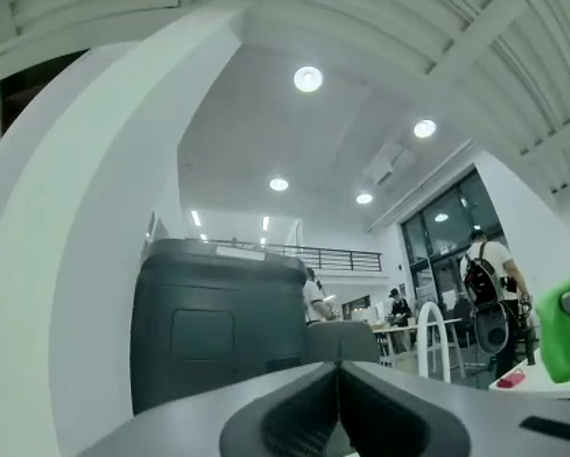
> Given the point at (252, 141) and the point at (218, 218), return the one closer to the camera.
point at (252, 141)
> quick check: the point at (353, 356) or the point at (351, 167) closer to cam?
point at (353, 356)
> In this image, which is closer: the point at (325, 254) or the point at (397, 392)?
point at (397, 392)
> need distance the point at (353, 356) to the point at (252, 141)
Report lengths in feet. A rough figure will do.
16
